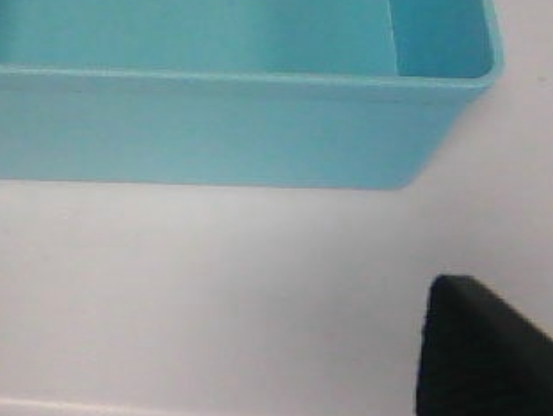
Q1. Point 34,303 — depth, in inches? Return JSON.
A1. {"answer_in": 15}

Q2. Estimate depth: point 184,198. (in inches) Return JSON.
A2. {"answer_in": 16}

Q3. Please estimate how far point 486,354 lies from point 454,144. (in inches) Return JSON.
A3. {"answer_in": 14}

